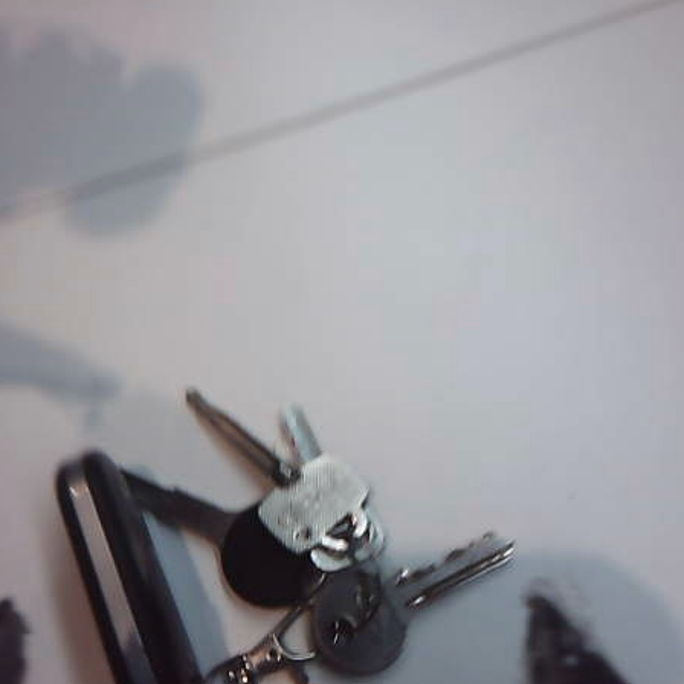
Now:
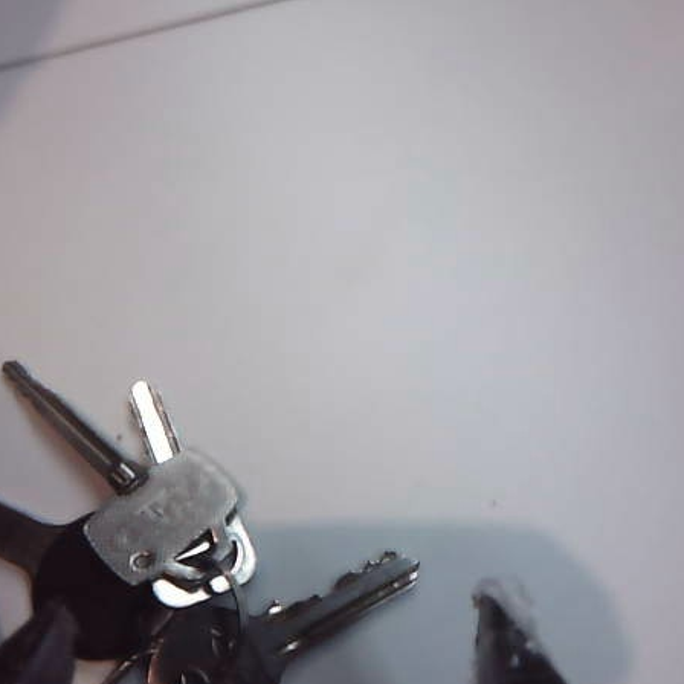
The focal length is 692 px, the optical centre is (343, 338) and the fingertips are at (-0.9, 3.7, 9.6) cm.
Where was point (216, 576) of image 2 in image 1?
[356, 548]
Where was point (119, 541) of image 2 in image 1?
[284, 521]
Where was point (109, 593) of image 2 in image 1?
[279, 559]
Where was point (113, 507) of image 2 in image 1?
[277, 497]
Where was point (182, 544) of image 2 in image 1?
[330, 524]
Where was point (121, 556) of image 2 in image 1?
[286, 532]
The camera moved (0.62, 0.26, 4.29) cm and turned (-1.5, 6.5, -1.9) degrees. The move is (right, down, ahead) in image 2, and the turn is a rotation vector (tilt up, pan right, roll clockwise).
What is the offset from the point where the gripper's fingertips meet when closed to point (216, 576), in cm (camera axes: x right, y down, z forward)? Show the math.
Match in image 1: (356, 548)
Lens distortion: small
With the camera's turn undone = (356, 548) rotated by (1.5, -6.5, 1.9) degrees = (271, 528)
Parallax in x = 271 − 216 = 55 px
Pixels from centre = 271 − 343 = -72 px
Depth = (focal length × move right − pixels from centre × move ahead) / parallax = (692 × 0.62 − (-72) × 4.29) / 55 = (429.04 − (-308.88)) / 55 = 737.92 / 55 = 13.4 cm
Right of the camera = (x − centre x) × depth / focal length = (216 − 343) × 13.4 / 692 = -2.5 cm
Down from the camera = (y − centre y) × depth / focal length = (576 − 338) × 13.4 / 692 = 4.6 cm
Offset = (right, down, depth) − fingertips = (-2.5, 4.6, 13.4) − (-0.9, 3.7, 9.6) = (-1.6, 0.9, 3.8) cm
Between the fingers? no
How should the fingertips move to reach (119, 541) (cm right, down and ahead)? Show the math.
Match in image 1: (284, 521)
Lens distortion: small
With the camera's turn undone = (284, 521) rotated by (1.5, -6.5, 1.9) degrees = (199, 501)
Parallax in x = 199 − 119 = 80 px
Pixels from centre = 199 − 343 = -144 px
Depth = (focal length × move right − pixels from centre × move ahead) / parallax = (692 × 0.62 − (-144) × 4.29) / 80 = (429.04 − (-617.76)) / 80 = 1046.8 / 80 = 13.1 cm
Right of the camera = (x − centre x) × depth / focal length = (119 − 343) × 13.1 / 692 = -4.2 cm
Down from the camera = (y − centre y) × depth / focal length = (541 − 338) × 13.1 / 692 = 3.8 cm
Offset = (right, down, depth) − fingertips = (-4.2, 3.8, 13.1) − (-0.9, 3.7, 9.6) = (-3.3, 0.1, 3.5) cm
Between the fingers? no
